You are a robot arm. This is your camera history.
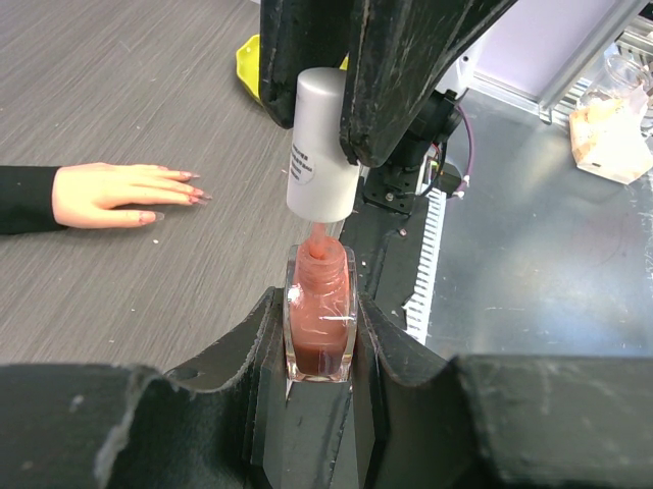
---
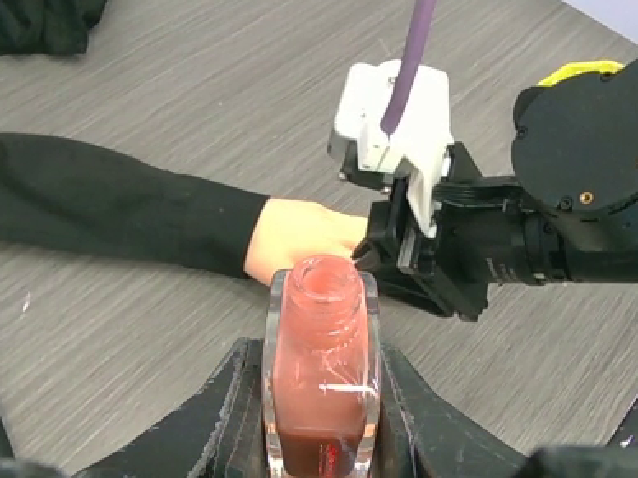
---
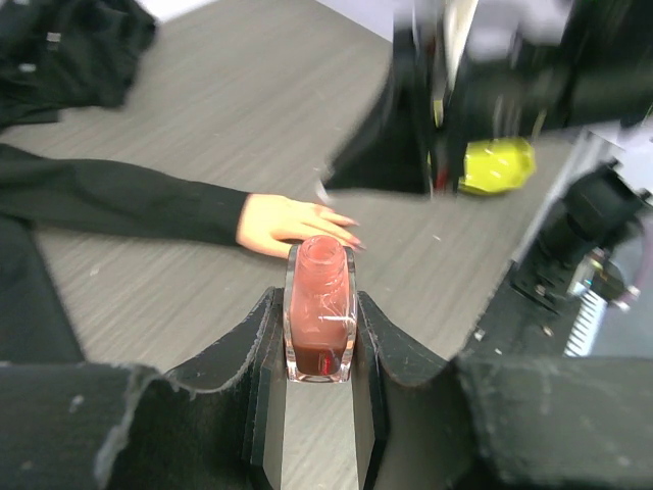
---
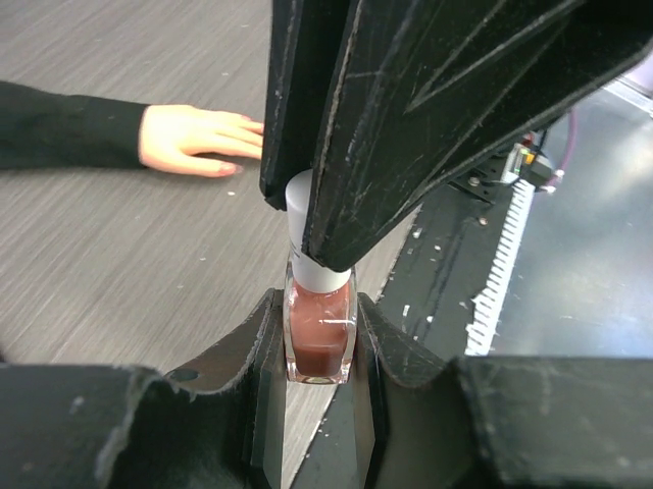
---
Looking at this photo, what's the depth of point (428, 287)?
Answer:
43.2cm
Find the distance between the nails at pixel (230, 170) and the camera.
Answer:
41.3cm
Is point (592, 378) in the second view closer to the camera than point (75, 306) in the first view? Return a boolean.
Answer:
false
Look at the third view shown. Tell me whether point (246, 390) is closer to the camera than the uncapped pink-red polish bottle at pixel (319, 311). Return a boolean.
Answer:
true
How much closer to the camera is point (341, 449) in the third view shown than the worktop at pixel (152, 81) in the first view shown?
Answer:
17.2cm
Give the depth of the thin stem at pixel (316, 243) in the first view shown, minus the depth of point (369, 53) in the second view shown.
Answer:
-56.3cm
